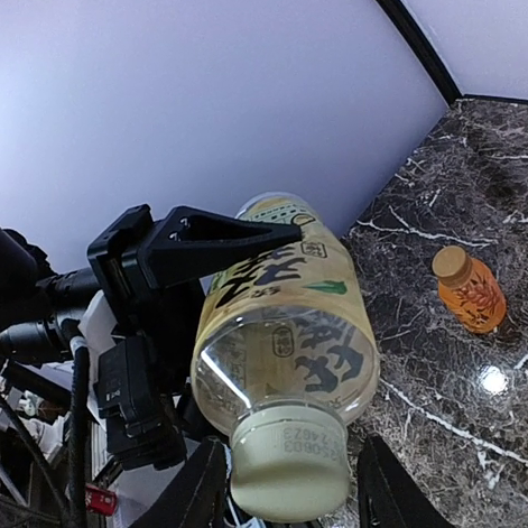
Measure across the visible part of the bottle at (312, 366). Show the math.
Actual span ≈ 6.1 cm
Opposite edges: (197, 336), (377, 383)
Span in pixels = √((377 − 197)² + (383 − 336)²) = 186 px
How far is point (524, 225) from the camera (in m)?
0.449
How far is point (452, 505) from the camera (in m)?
0.320
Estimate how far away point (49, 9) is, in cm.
41.9
